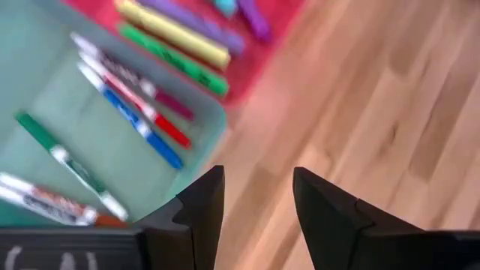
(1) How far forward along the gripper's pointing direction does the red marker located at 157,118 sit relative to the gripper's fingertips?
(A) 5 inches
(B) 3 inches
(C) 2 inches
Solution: A
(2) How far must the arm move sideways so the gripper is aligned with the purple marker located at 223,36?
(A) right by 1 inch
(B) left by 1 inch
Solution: B
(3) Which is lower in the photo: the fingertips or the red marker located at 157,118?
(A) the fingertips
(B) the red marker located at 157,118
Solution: A
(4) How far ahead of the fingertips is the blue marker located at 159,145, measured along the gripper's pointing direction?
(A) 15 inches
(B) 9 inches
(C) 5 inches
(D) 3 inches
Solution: C
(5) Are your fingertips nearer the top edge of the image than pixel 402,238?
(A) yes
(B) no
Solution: A
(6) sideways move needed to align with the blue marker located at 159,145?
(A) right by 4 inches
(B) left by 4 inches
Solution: B
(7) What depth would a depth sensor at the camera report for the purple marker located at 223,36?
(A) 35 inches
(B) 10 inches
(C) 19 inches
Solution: B
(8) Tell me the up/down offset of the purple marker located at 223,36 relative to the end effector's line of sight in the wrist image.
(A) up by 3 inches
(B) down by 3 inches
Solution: A
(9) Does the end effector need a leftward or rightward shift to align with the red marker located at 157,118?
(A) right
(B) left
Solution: B
